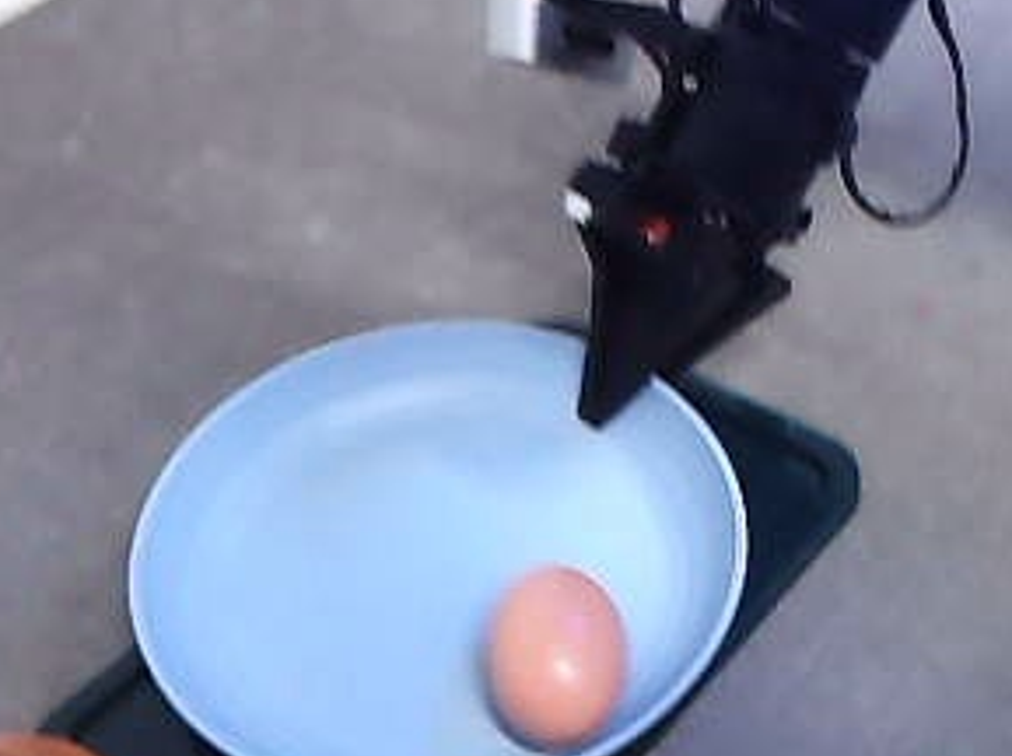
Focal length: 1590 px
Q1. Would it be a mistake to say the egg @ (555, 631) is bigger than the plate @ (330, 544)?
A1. Yes.

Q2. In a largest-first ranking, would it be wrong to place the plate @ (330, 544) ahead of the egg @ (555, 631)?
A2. No.

